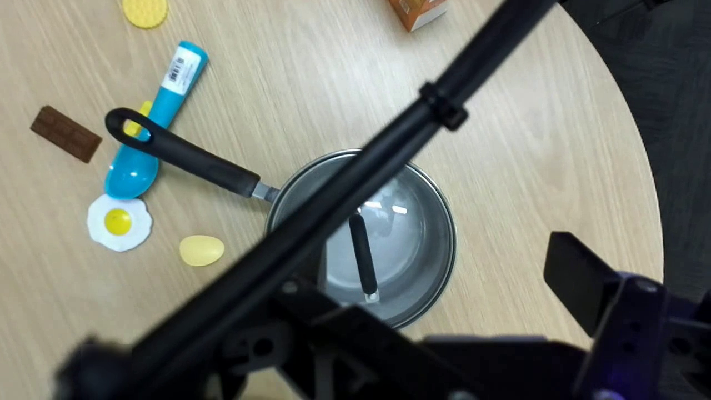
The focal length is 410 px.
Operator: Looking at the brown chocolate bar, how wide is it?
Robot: Around 3.2 centimeters.
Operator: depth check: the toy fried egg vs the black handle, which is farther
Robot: The toy fried egg.
